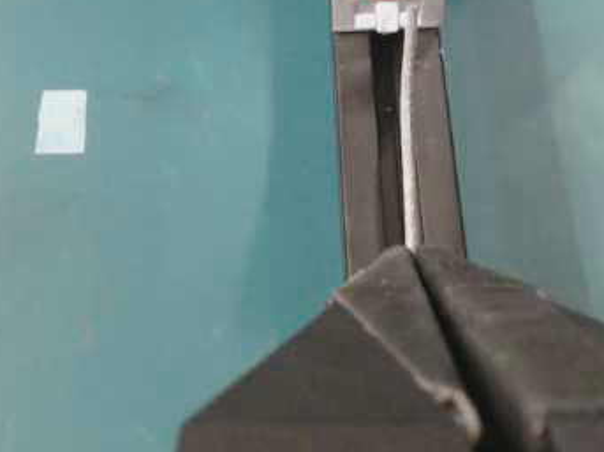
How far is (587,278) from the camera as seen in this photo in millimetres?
222

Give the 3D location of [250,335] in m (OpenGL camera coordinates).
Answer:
(-0.010, -0.021, -0.218)

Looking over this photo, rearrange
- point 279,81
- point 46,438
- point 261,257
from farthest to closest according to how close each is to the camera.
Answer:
point 279,81, point 261,257, point 46,438

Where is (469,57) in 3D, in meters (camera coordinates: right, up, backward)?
(0.037, 0.038, -0.256)

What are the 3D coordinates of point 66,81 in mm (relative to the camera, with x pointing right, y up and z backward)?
(-53, 32, -256)

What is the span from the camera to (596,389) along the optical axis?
0.295 feet

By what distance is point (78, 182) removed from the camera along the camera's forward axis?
0.786ft

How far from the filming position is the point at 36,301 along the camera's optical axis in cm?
22.4

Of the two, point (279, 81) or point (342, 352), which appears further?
point (279, 81)

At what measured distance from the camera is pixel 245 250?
0.229m

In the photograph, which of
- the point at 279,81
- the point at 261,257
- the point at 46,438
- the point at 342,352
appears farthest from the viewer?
the point at 279,81

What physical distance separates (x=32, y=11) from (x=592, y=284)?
0.466ft

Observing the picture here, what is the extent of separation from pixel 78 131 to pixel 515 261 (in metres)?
0.097

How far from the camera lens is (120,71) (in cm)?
25.7

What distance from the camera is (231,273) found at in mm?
226

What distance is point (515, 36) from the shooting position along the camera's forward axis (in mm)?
258

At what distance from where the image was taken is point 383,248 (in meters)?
0.187

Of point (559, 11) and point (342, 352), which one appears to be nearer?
point (342, 352)

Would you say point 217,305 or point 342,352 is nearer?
point 342,352

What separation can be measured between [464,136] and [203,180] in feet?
0.183

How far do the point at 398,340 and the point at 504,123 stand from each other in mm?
143

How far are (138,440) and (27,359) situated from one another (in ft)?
0.093

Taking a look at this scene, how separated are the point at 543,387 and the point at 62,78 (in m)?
0.186
